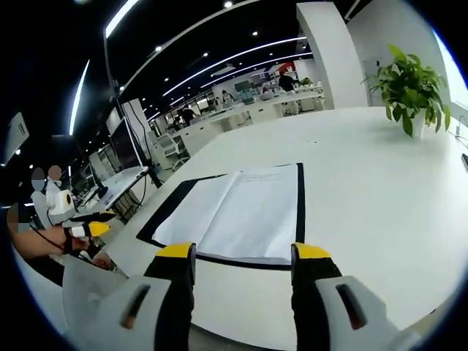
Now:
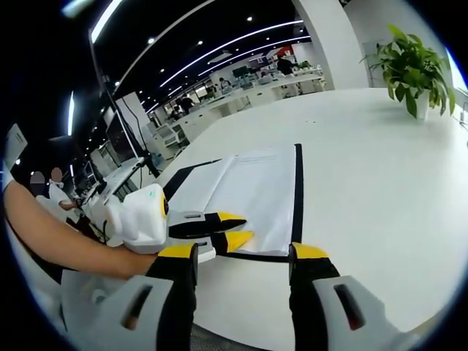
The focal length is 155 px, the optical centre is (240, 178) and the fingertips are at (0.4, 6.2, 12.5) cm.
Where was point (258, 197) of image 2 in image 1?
[262, 213]
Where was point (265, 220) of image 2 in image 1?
[268, 232]
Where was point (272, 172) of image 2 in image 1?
[276, 189]
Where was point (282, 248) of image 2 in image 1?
[285, 256]
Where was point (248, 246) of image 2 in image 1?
[253, 255]
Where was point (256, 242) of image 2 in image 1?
[260, 249]
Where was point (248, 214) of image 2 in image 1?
[252, 227]
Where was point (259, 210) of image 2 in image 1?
[263, 223]
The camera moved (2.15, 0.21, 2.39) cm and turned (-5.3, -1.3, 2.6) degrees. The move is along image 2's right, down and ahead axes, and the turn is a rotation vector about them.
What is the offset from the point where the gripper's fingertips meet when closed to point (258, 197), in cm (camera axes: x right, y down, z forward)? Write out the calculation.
Match in image 1: (262, 213)
Lens distortion: small
Without the rotation = (262, 213) rotated by (5.3, 1.3, -2.6) degrees = (266, 197)
Shift in x = 266 - 258 = 8 px, too small to triangulate
Depth ≈ 28.8 cm
Right of the camera ≈ 3.5 cm
Down from the camera ≈ 3.6 cm
Offset = (right, down, depth) - fingertips = (3.5, 3.6, 28.8) - (0.4, 6.2, 12.5) = (3.1, -2.6, 16.3) cm
If I closed now, would that point be between the fingertips? no
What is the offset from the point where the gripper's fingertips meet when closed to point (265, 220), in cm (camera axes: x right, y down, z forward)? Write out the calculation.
Match in image 1: (268, 232)
Lens distortion: small
Without the rotation = (268, 232) rotated by (5.3, 1.3, -2.6) degrees = (273, 215)
Shift in x = 273 - 265 = 8 px, too small to triangulate
Depth ≈ 23.6 cm
Right of the camera ≈ 4.0 cm
Down from the camera ≈ 6.6 cm
Offset = (right, down, depth) - fingertips = (4.0, 6.6, 23.6) - (0.4, 6.2, 12.5) = (3.6, 0.4, 11.1) cm
If I closed now, would that point be between the fingertips? no
